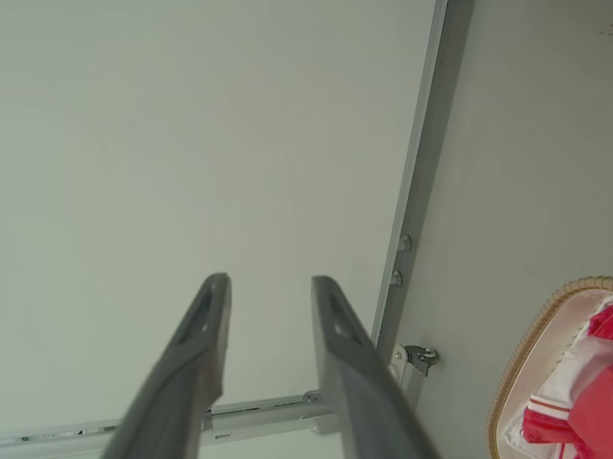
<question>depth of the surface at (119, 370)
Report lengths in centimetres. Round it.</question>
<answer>83</answer>
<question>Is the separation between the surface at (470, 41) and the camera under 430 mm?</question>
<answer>No</answer>
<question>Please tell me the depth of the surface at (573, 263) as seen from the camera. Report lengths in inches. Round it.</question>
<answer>22</answer>
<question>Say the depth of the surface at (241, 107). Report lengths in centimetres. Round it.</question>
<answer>66</answer>
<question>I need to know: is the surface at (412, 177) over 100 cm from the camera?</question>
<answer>No</answer>
